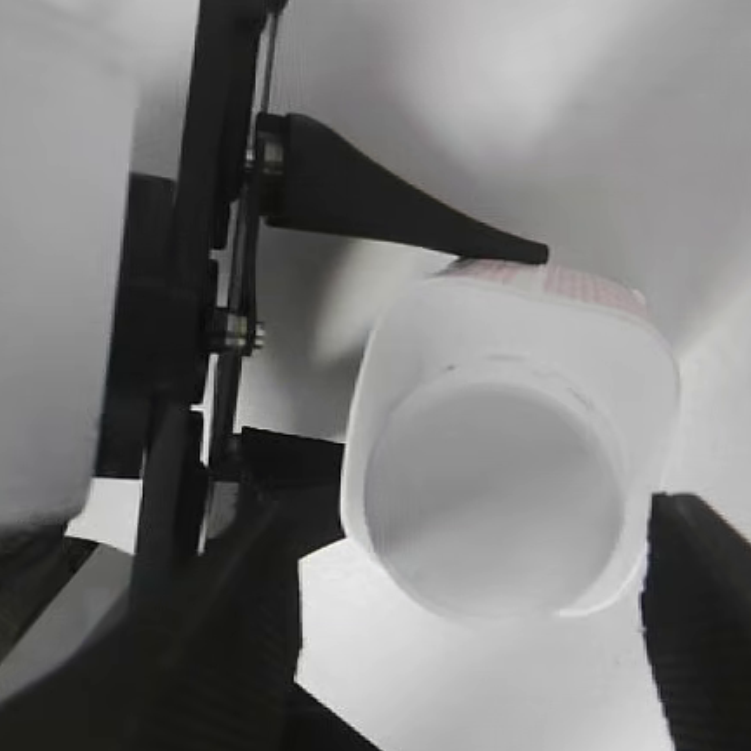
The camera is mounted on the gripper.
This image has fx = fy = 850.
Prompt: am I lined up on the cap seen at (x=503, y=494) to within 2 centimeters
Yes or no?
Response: Yes.

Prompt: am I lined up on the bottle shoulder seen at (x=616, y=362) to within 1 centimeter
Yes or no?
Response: No.

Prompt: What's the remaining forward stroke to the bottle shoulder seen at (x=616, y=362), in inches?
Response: 1.3 inches.

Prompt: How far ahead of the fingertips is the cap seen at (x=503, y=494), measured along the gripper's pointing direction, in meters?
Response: 0.006 meters.

